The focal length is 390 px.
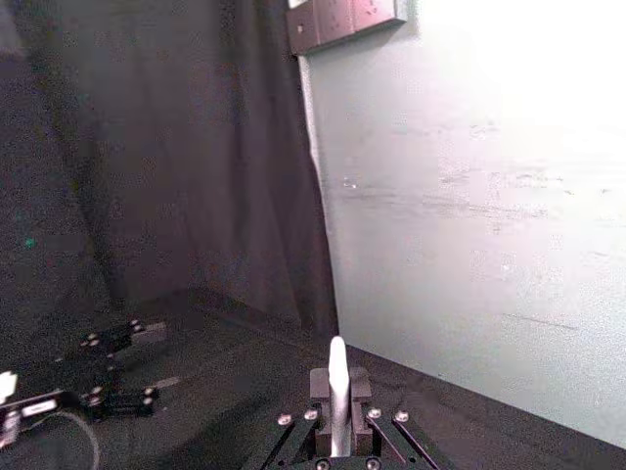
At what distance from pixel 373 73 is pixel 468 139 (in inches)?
9.07

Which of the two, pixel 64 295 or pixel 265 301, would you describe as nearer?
pixel 64 295

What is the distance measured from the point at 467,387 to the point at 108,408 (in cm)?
70.0

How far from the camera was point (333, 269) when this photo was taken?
974mm

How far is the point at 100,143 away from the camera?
0.727 metres

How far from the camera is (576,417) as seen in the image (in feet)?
2.167

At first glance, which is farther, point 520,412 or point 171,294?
point 171,294

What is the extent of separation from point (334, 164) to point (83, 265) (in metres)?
0.560

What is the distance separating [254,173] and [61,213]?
0.387 m

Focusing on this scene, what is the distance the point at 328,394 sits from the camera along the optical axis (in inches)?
5.58

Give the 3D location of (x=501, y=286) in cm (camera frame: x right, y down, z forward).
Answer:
(33.9, 9.1, 68.8)

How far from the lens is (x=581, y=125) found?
545mm

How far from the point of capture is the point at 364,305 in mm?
933

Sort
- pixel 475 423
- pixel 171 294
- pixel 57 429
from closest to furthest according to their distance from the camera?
pixel 475 423 < pixel 57 429 < pixel 171 294

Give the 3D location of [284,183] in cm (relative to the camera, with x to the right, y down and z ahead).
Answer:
(-6.5, -12.0, 89.3)

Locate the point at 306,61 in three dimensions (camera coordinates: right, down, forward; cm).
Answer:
(-1.3, -38.6, 85.0)

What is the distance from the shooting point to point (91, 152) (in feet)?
2.370

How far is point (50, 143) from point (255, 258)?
46.5 centimetres

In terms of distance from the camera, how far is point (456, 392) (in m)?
0.427

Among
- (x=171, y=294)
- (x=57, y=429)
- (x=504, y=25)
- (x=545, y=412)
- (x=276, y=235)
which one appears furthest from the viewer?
(x=276, y=235)

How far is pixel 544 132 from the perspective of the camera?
57.8 cm

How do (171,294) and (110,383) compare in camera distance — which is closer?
(110,383)
